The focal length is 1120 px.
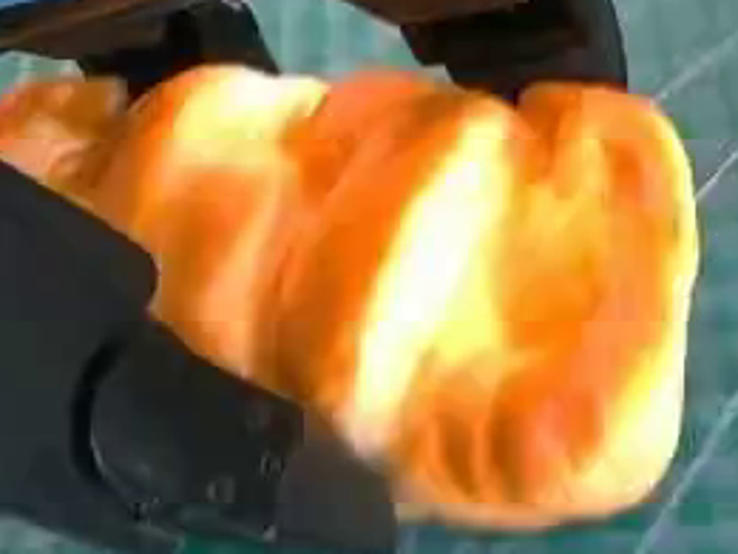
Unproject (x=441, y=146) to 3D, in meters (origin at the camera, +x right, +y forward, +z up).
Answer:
(0.009, 0.130, 0.015)

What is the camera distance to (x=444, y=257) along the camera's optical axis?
12.9 centimetres

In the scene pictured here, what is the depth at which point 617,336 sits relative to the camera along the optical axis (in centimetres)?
12.7

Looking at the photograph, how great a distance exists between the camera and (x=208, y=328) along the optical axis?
0.418ft

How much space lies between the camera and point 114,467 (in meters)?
0.091

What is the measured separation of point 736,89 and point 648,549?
0.088 metres

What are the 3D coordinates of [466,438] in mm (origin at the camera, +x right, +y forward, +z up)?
(11, 128, -18)

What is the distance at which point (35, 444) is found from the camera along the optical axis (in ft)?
0.286

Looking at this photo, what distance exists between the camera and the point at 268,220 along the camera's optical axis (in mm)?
131

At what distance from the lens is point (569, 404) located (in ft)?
0.412

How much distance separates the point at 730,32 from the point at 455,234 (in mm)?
107

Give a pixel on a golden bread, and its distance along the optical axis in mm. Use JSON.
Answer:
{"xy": [401, 288], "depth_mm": 125}

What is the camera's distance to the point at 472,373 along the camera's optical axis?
129mm
